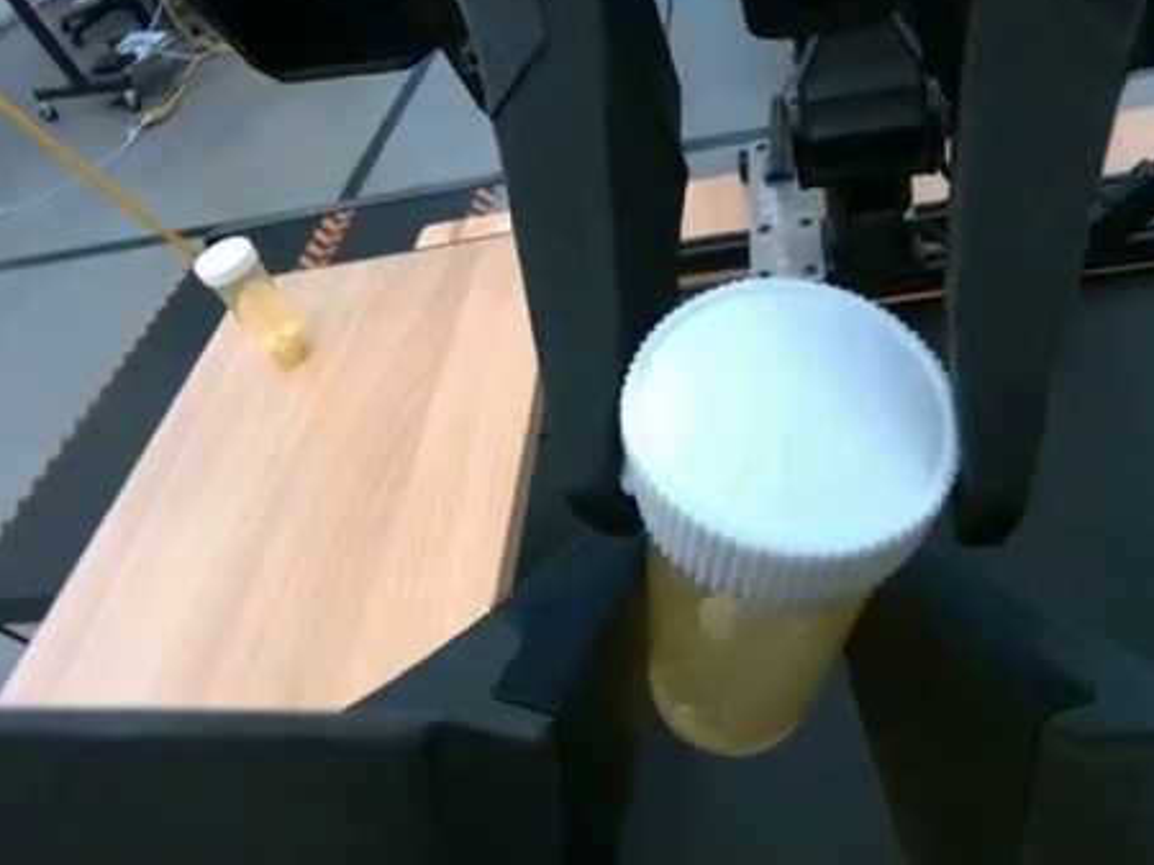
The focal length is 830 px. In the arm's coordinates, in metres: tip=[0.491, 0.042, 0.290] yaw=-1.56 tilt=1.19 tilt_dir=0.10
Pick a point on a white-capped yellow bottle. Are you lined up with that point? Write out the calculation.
White-capped yellow bottle: pixel (780, 545)
Spot straight below the gripper: (737, 555)
Error right in the image ≈ 0.008 m
Error up in the image ≈ -0.031 m
Image right, in the arm's axes = (cos(yaw), sin(yaw)) = (cos(-1.56), sin(-1.56)) = (0.011, -1.000)
Image up, in the arm's axes = (-sin(yaw), cos(yaw)) = (1.000, 0.011)
Move = error right · image right + error up · image up = 0.008 · (0.011, -1.000) + (-0.031) · (1.000, 0.011) = (-0.031, -0.008) m
New position = tip + move = (0.491, 0.042) + (-0.031, -0.008) = (0.460, 0.034) m
Distance to move = √((-0.031)² + (-0.008)²) = 0.032 m
Lined up (within 0.02 m)? 0.032 ≥ 0.02, so no
